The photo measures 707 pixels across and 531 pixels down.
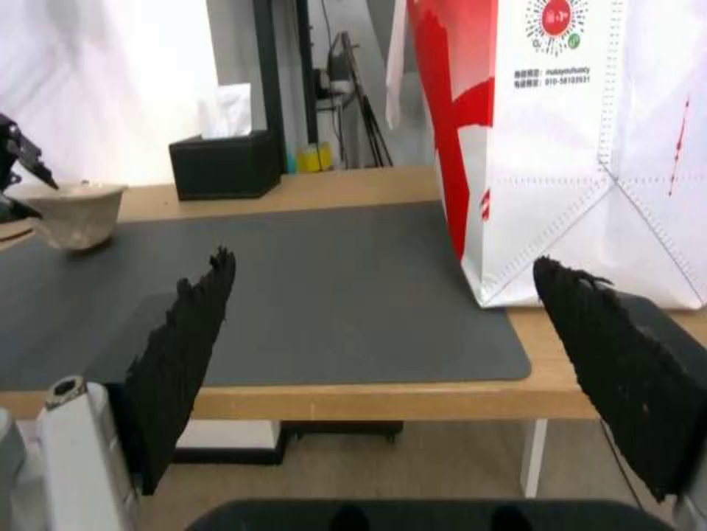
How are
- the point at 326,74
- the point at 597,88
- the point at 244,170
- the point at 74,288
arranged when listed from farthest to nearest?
the point at 326,74 > the point at 244,170 > the point at 74,288 > the point at 597,88

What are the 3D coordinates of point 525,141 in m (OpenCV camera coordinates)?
(0.151, -0.083, 0.315)

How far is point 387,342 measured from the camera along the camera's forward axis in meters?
0.346

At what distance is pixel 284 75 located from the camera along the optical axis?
1117mm

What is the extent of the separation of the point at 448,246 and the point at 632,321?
0.414 metres

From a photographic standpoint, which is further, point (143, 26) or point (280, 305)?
point (143, 26)

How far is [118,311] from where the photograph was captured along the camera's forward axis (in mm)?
434

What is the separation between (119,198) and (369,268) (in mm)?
438

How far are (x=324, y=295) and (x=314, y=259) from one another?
0.086 meters

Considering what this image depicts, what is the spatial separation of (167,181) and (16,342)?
0.629 meters

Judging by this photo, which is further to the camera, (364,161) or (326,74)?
(364,161)

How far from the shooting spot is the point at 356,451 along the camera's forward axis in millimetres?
1281

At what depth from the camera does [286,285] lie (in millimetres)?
449

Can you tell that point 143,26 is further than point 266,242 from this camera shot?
Yes

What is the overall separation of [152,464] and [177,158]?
800 millimetres

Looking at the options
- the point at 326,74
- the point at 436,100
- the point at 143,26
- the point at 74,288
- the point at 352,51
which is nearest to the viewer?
the point at 436,100

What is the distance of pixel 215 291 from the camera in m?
0.110

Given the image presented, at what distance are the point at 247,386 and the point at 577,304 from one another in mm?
274

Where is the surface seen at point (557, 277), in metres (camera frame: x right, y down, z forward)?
(0.065, 0.002, 0.114)

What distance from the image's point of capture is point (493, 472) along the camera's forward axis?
1.178 metres

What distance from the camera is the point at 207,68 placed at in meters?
0.879

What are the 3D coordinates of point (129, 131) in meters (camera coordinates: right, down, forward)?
(-0.591, -0.269, 0.945)

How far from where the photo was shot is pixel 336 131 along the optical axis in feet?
6.582
